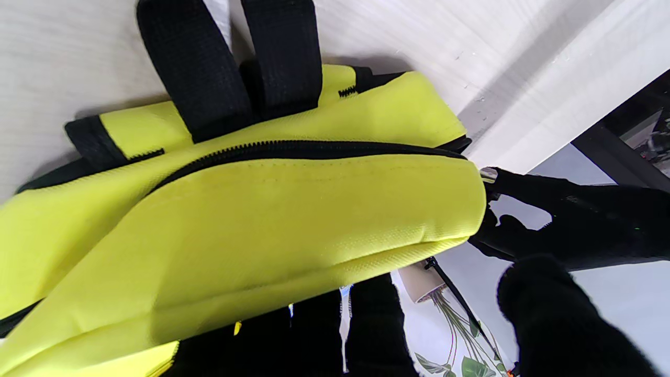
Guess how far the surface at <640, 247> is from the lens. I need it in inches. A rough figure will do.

That's 8in.

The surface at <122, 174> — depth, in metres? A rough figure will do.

It's 0.10m away.

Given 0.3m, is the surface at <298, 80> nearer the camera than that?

yes

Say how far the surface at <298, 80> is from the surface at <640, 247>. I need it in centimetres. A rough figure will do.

The distance is about 26cm.

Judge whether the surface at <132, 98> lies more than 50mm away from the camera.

yes

